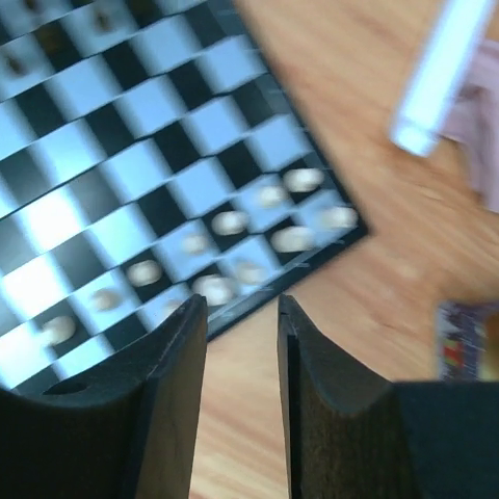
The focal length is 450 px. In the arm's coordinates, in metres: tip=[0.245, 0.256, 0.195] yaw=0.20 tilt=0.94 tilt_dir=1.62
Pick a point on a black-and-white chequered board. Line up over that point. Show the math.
Black-and-white chequered board: pixel (72, 161)
Where the gripper would land: (205, 289)
Gap right in the image: about -0.088 m
Gap up in the image: about 0.084 m
Image right, in the arm's axes = (cos(yaw), sin(yaw)) = (cos(0.20), sin(0.20)) = (0.980, 0.199)
Image up, in the arm's axes = (-sin(yaw), cos(yaw)) = (-0.199, 0.980)
Move = gap right * image right + gap up * image up = -0.088 * (0.980, 0.199) + 0.084 * (-0.199, 0.980) = (-0.103, 0.065) m
New position = tip + move = (0.245, 0.256) + (-0.103, 0.065) = (0.142, 0.321) m
Distance to move = sqrt((-0.103)^2 + 0.065^2) = 0.122 m
Lined up already (within 0.02 m)? 0.122 >= 0.02, so no
